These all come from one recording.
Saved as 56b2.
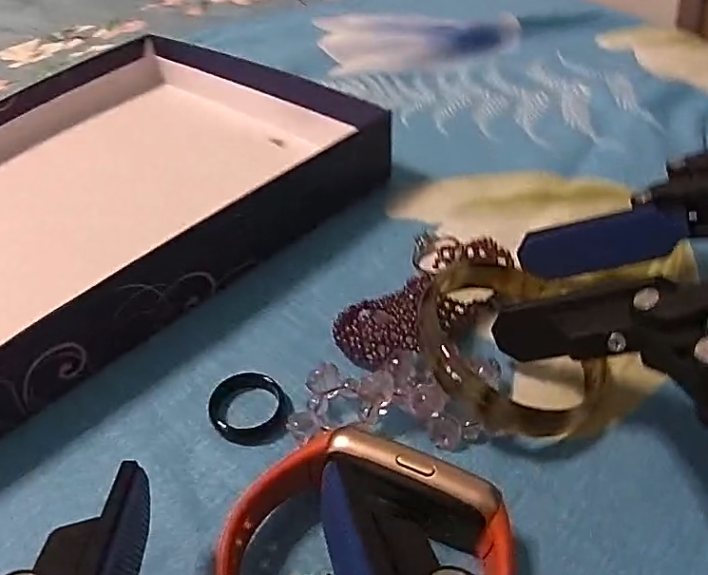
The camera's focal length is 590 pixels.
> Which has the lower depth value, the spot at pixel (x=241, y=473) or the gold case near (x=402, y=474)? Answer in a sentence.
The gold case near (x=402, y=474) is closest.
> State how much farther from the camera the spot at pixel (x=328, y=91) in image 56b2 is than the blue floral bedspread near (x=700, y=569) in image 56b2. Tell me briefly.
Approximately 0.123 m.
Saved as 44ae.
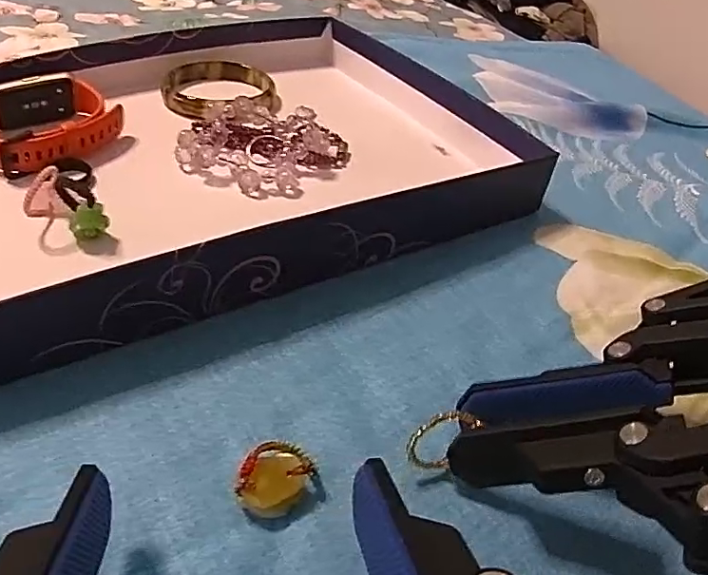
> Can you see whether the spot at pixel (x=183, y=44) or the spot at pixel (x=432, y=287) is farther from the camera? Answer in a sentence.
That's the spot at pixel (x=183, y=44).
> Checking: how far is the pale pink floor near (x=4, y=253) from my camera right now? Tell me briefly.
0.187 m or so.
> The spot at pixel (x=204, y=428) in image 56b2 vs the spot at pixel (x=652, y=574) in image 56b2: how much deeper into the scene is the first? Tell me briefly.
0.033 m.
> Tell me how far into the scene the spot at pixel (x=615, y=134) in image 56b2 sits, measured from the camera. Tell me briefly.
Depth: 0.281 m.
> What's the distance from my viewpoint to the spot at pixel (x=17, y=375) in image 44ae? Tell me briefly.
0.148 m.
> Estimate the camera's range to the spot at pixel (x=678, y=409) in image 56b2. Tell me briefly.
Roughly 0.163 m.
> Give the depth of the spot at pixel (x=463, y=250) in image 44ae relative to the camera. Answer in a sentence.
It's roughly 0.237 m from the lens.
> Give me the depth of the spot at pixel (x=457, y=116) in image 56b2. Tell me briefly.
0.293 m.
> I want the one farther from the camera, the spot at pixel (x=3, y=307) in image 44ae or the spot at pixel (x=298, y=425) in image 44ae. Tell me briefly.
Looks like the spot at pixel (x=298, y=425) in image 44ae.
